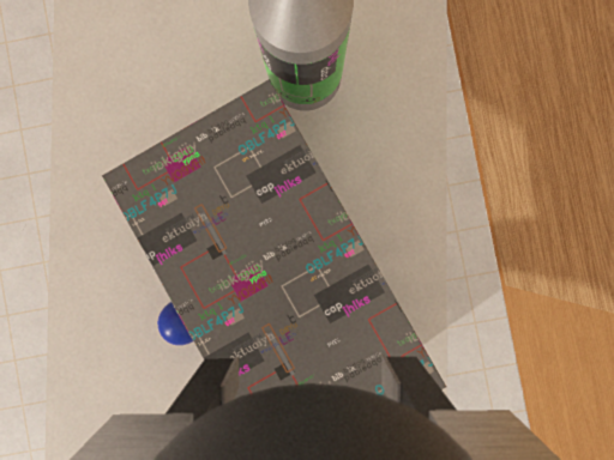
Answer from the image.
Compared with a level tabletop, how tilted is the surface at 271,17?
56°
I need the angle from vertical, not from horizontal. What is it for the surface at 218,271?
90°
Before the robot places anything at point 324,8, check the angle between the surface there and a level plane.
56°
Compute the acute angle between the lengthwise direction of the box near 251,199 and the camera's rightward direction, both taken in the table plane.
60°
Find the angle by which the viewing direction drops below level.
88°
